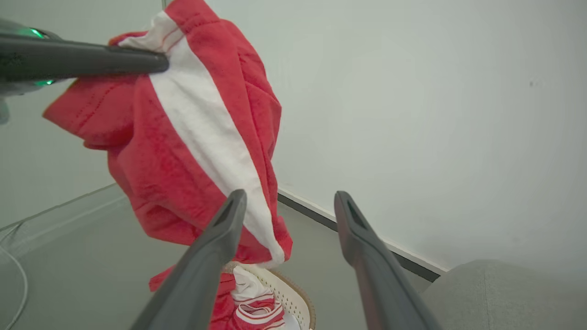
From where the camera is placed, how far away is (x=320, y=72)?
2.134 feet

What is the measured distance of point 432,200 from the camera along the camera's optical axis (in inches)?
24.47

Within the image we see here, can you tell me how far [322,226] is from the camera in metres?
0.878

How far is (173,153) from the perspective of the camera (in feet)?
0.445

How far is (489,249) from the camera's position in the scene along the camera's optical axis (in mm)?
586

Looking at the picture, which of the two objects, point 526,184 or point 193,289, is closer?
point 193,289

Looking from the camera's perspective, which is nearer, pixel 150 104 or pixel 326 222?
pixel 150 104

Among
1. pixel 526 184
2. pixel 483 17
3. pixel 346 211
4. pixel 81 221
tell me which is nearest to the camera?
pixel 346 211

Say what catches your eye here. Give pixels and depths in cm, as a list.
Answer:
- cream perforated basket (296, 296): 49.2 cm
- hanging garment (183, 138): 13.3 cm

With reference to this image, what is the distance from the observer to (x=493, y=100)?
46.5cm

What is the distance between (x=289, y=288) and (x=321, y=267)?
238 millimetres

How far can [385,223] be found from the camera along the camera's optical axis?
73.4cm

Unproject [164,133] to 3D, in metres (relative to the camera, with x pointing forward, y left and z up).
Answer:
(0.132, 0.076, 0.029)

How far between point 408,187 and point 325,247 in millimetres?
340

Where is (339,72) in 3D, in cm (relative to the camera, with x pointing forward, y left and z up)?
(62.3, -13.1, 30.7)

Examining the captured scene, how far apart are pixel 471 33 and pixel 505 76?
0.372 feet

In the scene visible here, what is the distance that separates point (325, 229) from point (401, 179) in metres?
0.346

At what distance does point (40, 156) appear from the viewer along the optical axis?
0.603 meters
